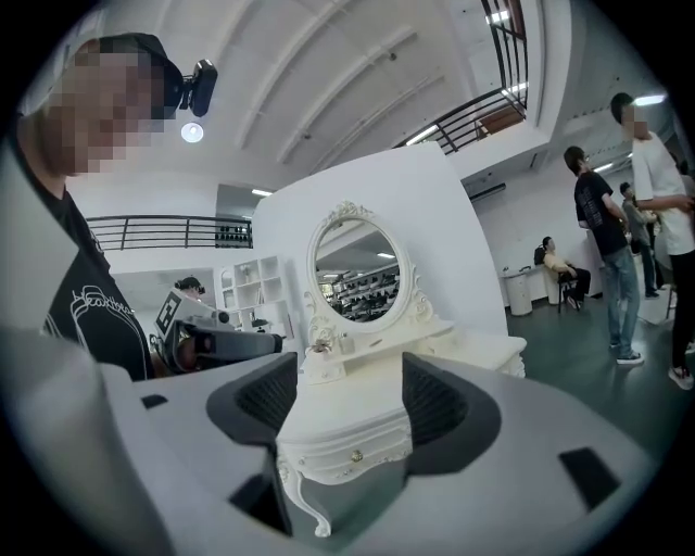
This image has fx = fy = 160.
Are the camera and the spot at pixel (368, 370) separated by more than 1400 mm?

no

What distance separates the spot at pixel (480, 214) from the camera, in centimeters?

I'd estimate 242.9 cm.

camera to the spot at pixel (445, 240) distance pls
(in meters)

Roughly 0.937 m.

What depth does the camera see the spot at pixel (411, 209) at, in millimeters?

Around 1075 mm.

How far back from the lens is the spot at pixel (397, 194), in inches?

Approximately 44.8 in.

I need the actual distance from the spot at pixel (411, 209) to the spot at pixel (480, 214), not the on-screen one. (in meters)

That's roughly 2.508 m.

